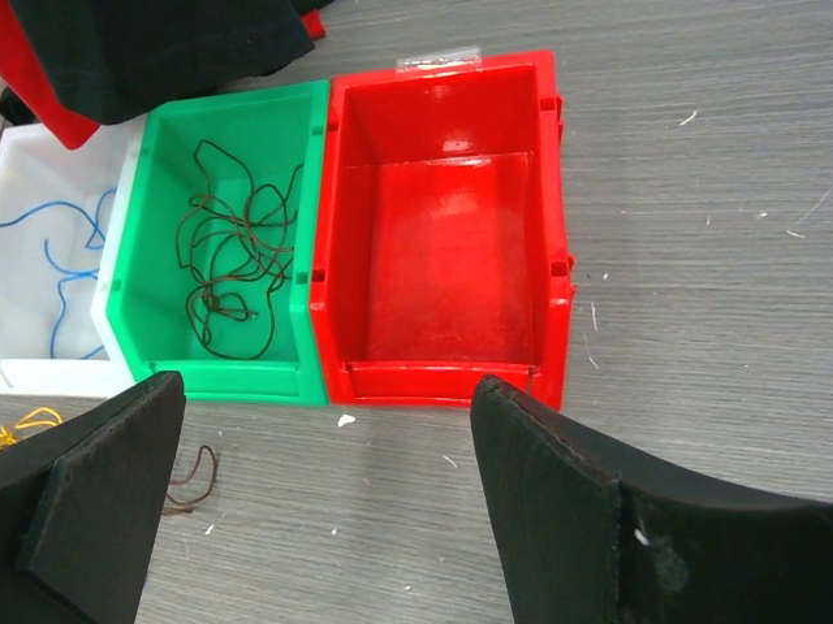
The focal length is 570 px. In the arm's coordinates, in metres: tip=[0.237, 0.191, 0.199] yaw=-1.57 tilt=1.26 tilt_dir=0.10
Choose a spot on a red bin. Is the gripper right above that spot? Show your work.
Red bin: at (443, 289)
Where the gripper would land: (432, 465)
Gap right in the image: about 0.015 m
Gap up in the image: about 0.102 m
Image right, in the arm's axes = (cos(yaw), sin(yaw)) = (cos(-1.57), sin(-1.57)) = (0.001, -1.000)
Image up, in the arm's axes = (-sin(yaw), cos(yaw)) = (1.000, 0.001)
Move = gap right * image right + gap up * image up = 0.015 * (0.001, -1.000) + 0.102 * (1.000, 0.001) = (0.102, -0.015) m
Target = tip + move = (0.237, 0.191) + (0.102, -0.015) = (0.339, 0.176) m
Distance to move = sqrt(0.102^2 + (-0.015)^2) = 0.103 m
Lined up (within 0.02 m)? 0.103 >= 0.02, so no
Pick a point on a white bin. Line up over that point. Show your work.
White bin: at (5, 304)
Where the gripper would land: (432, 465)
Gap right in the image: about -0.272 m
Gap up in the image: about 0.110 m
Image right, in the arm's axes = (cos(yaw), sin(yaw)) = (cos(-1.57), sin(-1.57)) = (0.001, -1.000)
Image up, in the arm's axes = (-sin(yaw), cos(yaw)) = (1.000, 0.001)
Move = gap right * image right + gap up * image up = -0.272 * (0.001, -1.000) + 0.110 * (1.000, 0.001) = (0.110, 0.272) m
Target = tip + move = (0.237, 0.191) + (0.110, 0.272) = (0.347, 0.463) m
Distance to move = sqrt(0.110^2 + 0.272^2) = 0.293 m
Lined up before moving (within 0.02 m)? 0.293 >= 0.02, so no
